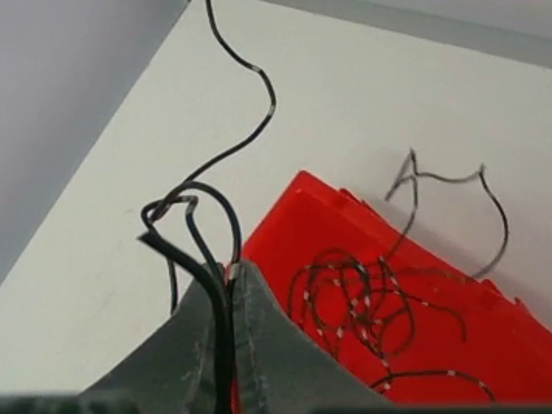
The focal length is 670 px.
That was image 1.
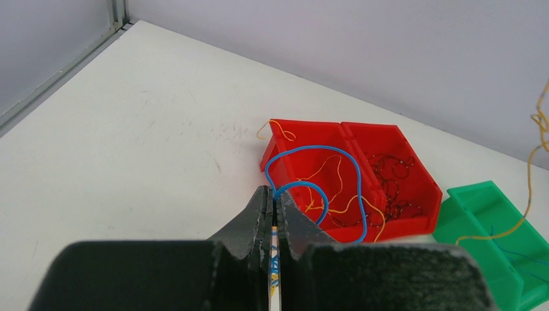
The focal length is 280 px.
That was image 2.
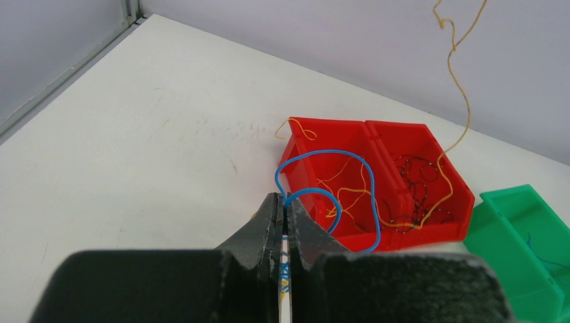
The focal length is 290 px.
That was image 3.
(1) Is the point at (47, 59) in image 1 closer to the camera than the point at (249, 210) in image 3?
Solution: No.
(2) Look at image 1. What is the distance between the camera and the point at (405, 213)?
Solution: About 39.9 centimetres.
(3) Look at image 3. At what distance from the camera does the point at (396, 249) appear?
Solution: About 36.8 centimetres.
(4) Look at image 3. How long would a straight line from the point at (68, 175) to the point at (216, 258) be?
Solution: About 39.2 centimetres.
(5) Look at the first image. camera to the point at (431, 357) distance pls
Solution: About 34.7 centimetres.
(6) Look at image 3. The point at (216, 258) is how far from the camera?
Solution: About 3.3 centimetres.
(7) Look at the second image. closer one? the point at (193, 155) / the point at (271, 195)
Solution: The point at (271, 195).
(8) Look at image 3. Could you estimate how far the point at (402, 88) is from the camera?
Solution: About 64.1 centimetres.
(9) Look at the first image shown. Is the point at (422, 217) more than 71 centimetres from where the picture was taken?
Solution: No.
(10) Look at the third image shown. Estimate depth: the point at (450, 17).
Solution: About 52.4 centimetres.
